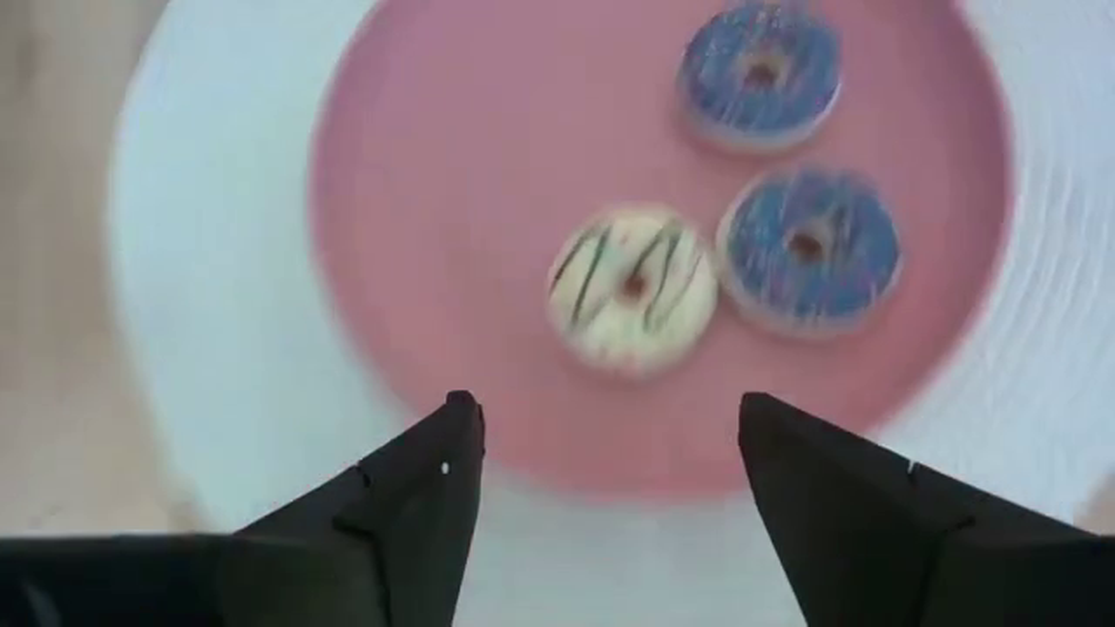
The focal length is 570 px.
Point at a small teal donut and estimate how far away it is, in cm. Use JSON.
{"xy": [807, 235], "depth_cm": 15.1}
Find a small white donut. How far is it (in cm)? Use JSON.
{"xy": [633, 272], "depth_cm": 15.3}
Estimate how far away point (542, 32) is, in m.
0.18
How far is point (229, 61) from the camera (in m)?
0.21
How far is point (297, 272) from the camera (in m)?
0.19
